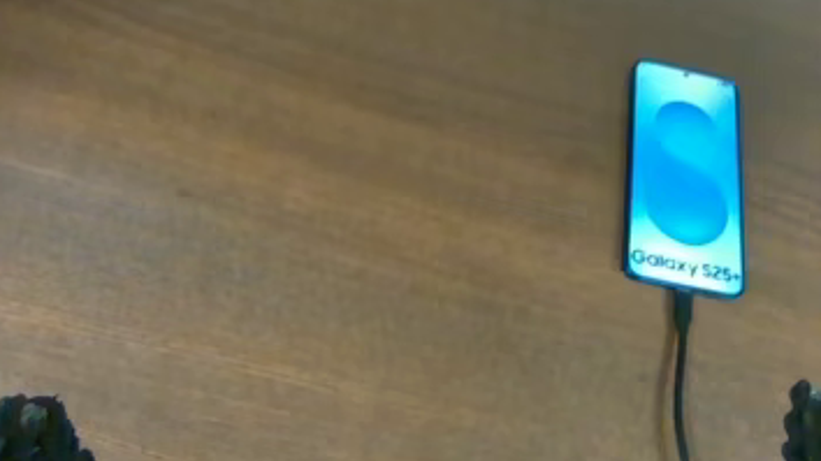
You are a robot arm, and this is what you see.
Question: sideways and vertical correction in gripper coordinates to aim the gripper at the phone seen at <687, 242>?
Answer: 15.0 centimeters to the right, 16.7 centimeters down

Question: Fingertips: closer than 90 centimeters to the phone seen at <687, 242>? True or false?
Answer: True

